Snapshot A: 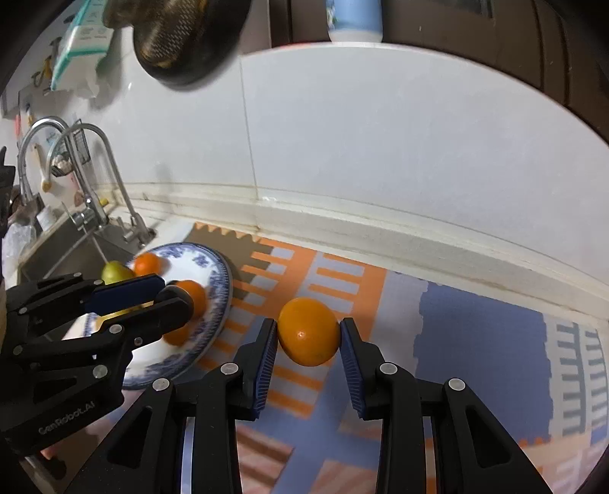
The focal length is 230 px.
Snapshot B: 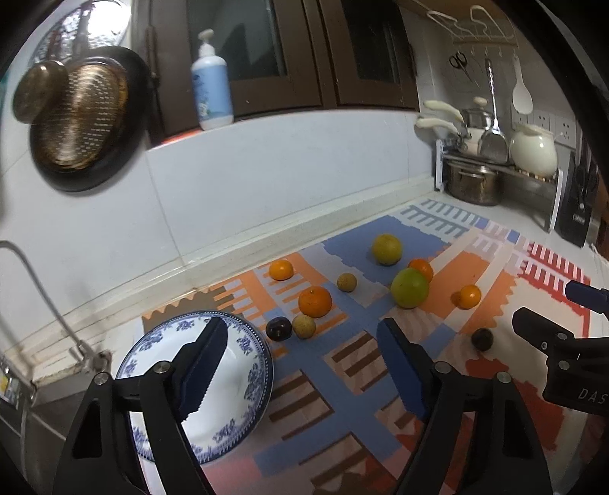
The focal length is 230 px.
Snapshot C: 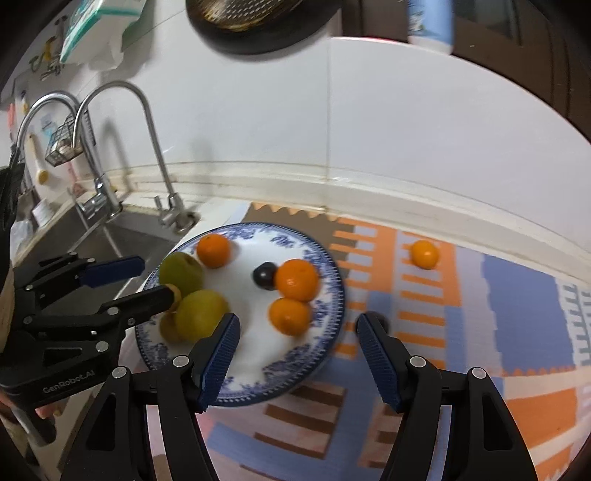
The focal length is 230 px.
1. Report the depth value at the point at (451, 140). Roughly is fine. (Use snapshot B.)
Approx. 56 centimeters
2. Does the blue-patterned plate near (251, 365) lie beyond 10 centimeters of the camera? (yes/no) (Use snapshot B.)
Yes
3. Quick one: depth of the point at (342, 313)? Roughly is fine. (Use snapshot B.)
Approx. 28 centimeters
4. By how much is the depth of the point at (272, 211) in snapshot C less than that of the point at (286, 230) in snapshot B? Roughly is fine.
11 centimeters
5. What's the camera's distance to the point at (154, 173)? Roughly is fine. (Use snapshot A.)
Approx. 37 centimeters
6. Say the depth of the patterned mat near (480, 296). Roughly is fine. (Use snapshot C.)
Approx. 20 centimeters
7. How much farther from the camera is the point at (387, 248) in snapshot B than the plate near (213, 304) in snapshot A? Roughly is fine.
11 centimeters
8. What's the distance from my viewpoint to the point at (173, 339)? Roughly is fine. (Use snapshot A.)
Approx. 19 centimeters
